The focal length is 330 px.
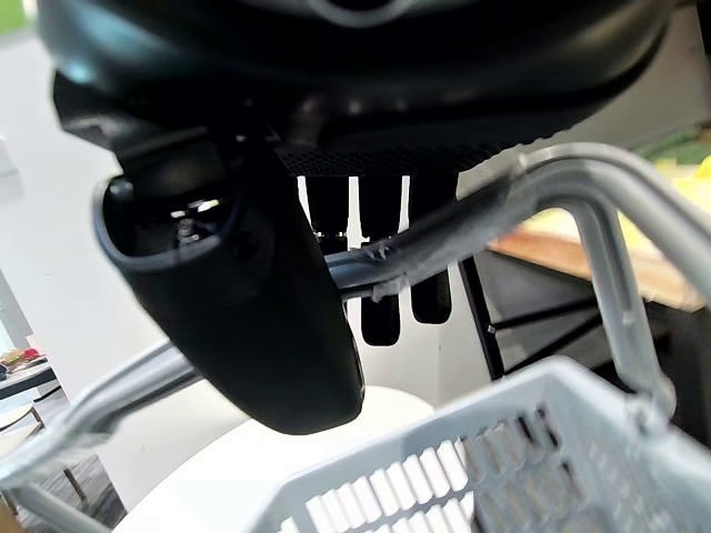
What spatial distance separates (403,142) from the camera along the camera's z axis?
60 mm

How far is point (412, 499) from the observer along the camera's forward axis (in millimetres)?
259

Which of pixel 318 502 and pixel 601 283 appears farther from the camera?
pixel 318 502

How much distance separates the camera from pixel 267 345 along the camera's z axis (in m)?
0.062

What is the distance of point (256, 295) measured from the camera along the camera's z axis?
5.7cm

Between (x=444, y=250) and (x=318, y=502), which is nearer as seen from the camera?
(x=444, y=250)

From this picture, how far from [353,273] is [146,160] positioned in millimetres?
53

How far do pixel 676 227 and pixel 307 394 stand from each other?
0.267 ft

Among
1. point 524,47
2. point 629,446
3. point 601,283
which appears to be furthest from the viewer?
point 629,446

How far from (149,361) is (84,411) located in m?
0.050

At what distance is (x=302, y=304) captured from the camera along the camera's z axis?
62 millimetres

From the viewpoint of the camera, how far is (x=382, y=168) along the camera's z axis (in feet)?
0.253

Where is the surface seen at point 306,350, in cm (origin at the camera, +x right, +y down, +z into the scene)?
(-1.0, 1.5, 6.6)

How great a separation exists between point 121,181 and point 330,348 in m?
0.047

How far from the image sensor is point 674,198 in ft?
0.214

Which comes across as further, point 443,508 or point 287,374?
point 443,508

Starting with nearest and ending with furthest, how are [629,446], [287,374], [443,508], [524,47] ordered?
[524,47], [287,374], [629,446], [443,508]

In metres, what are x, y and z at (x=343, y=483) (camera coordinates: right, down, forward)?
(-0.008, 0.161, 0.260)

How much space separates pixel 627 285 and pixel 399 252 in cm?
10.1

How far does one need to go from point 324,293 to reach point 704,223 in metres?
0.074

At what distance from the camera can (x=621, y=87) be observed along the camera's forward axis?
0.052 m

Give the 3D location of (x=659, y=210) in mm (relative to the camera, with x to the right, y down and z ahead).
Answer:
(61, -13, 67)

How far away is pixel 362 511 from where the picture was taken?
0.860ft
